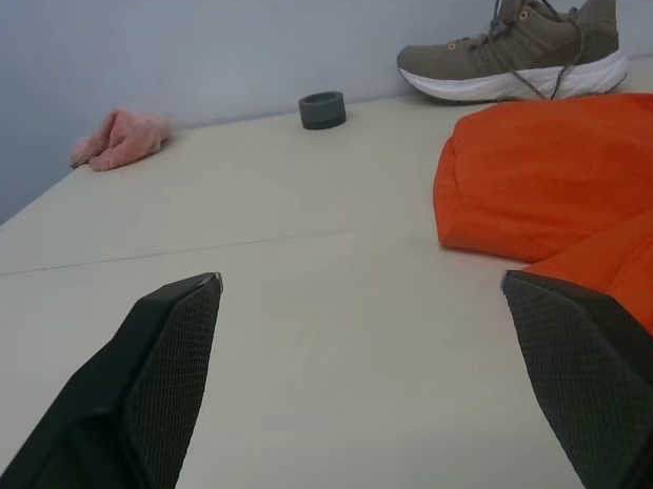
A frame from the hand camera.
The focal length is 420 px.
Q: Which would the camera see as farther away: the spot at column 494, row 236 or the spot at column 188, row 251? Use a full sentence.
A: Ranking the spot at column 494, row 236 and the spot at column 188, row 251 by depth, the farther comes out as the spot at column 188, row 251.
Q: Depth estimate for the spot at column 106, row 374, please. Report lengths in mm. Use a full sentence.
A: The spot at column 106, row 374 lies at roughly 61 mm from the camera.
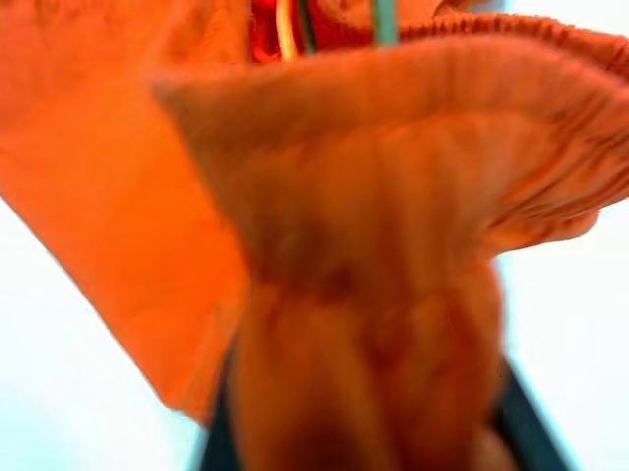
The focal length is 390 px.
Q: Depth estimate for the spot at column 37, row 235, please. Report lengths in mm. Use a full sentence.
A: The spot at column 37, row 235 lies at roughly 150 mm from the camera.
